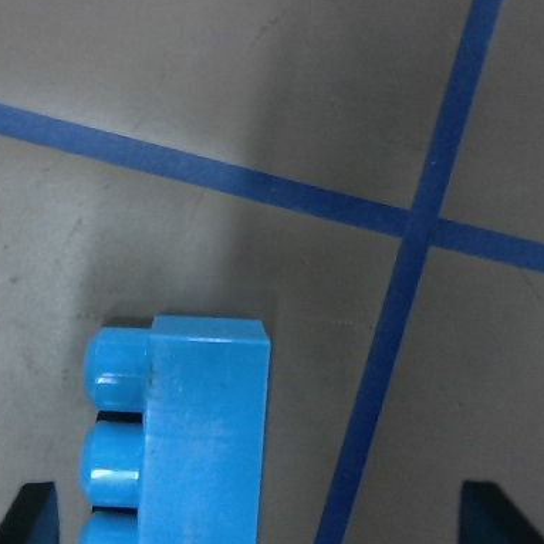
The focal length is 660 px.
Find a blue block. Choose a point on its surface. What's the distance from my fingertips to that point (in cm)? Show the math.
Where the fingertips would meet: at (263, 491), depth ≈ 16.0 cm
Blue block: at (185, 466), depth ≈ 20.3 cm
Ahead = object depth − fingertip depth = 20.3 − 16.0 = 4.3 cm
Right of the fingertips ≈ -2.1 cm
Down from the fingertips ≈ 0.8 cm
Distance = √(ahead² + right² + down²) = √(4.3² + (-2.1)² + 0.8²) = 4.9 cm
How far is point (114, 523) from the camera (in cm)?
21.5
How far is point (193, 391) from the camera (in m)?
0.201
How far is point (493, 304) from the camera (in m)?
0.231
